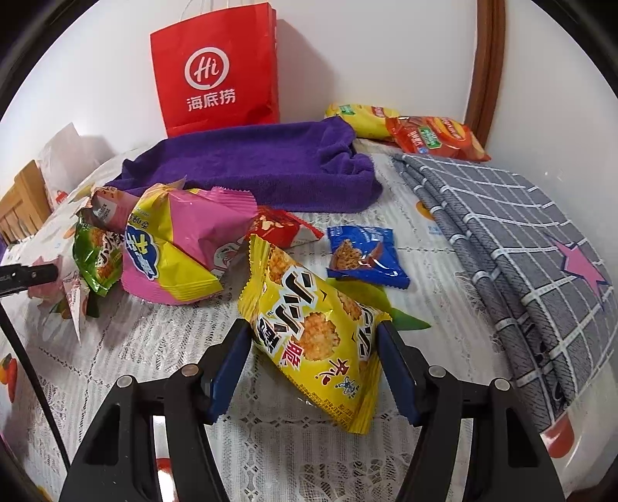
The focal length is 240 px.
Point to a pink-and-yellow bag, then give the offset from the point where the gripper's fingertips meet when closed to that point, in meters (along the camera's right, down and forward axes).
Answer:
[174, 247], offset (-0.079, -0.045, -0.012)

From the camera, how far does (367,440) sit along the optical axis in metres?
0.09

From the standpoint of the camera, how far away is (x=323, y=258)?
17.6 centimetres

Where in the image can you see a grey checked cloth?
(522, 239)

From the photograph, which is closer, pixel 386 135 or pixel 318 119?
pixel 386 135

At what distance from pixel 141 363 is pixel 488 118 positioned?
2.392ft

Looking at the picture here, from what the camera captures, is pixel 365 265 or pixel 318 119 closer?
pixel 365 265

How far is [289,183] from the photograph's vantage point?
0.20 meters

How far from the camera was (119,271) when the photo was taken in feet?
0.48

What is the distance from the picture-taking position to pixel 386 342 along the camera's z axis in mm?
93

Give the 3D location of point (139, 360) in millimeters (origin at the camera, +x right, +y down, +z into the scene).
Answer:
(-109, 61, 110)

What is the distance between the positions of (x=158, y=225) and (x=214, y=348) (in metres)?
0.08

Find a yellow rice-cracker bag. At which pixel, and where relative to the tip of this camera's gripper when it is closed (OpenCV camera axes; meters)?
(294,286), offset (-0.009, -0.026, -0.028)

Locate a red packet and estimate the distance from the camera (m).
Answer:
(282, 228), 0.159 m

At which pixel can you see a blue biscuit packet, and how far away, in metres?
[363,255], 0.156 metres

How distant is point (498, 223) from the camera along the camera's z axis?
0.549ft

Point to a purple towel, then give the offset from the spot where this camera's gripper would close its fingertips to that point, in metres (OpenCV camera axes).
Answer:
(251, 166), offset (-0.082, -0.162, 0.156)

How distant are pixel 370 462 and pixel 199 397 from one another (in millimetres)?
85

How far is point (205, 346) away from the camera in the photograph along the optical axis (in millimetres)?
122

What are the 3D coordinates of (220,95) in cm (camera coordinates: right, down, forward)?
(-16.5, -29.6, 32.1)

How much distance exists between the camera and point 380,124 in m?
0.37

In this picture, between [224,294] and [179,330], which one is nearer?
[179,330]

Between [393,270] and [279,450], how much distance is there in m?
0.12
